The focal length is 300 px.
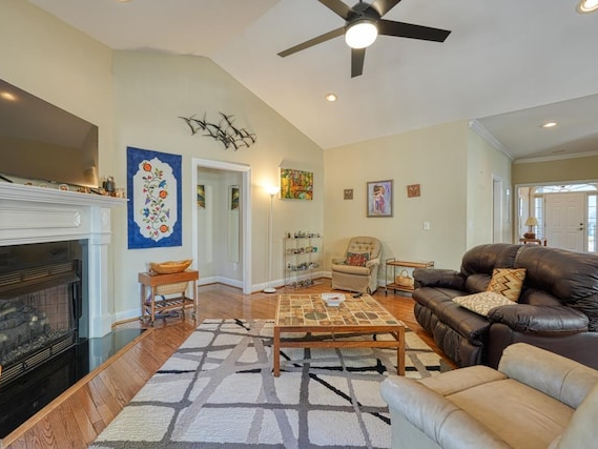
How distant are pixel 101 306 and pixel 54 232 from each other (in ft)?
2.85

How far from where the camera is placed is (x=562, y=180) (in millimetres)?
6411

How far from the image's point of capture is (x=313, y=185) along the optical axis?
5735 millimetres

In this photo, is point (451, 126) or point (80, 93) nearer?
point (80, 93)

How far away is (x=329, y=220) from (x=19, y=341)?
4.64m

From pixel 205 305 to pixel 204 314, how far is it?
16.7 inches

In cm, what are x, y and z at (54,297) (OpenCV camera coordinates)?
(-217, 64, 257)

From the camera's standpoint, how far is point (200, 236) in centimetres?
531

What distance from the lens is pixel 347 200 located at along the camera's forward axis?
18.3 feet

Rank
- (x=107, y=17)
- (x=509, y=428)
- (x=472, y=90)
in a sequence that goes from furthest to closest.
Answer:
(x=472, y=90)
(x=107, y=17)
(x=509, y=428)

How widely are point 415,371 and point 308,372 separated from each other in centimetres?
81

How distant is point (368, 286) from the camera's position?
4.45 meters

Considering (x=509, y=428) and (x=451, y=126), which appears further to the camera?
(x=451, y=126)

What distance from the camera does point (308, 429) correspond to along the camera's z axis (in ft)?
5.29

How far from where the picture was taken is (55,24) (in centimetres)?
259

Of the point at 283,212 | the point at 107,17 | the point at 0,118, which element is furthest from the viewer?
the point at 283,212

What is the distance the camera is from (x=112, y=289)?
10.6ft

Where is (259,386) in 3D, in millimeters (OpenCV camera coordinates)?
(-276, 1111, 2027)

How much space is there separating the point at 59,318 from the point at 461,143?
5.15 m

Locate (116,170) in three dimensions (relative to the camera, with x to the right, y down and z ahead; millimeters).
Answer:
(-2057, -601, 3280)

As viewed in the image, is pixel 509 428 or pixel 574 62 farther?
pixel 574 62

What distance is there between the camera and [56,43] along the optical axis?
102 inches

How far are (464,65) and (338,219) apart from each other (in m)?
3.07
